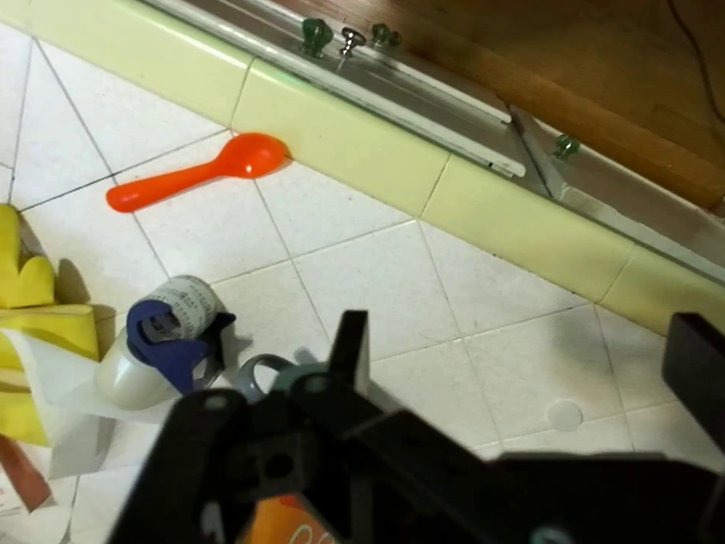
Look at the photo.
As the crow flies, the surface at (176, 161) to the surface at (75, 313) is 0.160 m.
Looking through the camera, the tabletop at (369, 283) is about 0.446 m away.
From the camera's viewpoint, the closer of the surface at (408, 433) and the surface at (445, 371) is the surface at (408, 433).
Depth-wise, the surface at (75, 313) exceeds the surface at (541, 253) by 0.103 m.
The distance between the lens and the surface at (176, 161) is 0.436 m.
